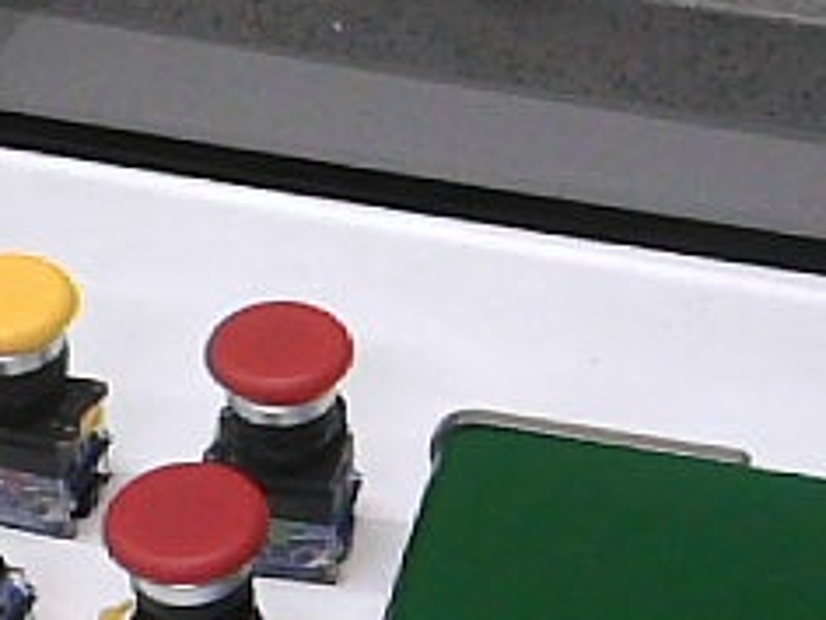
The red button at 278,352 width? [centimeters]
3.7 cm
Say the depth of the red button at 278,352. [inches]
17.5 in
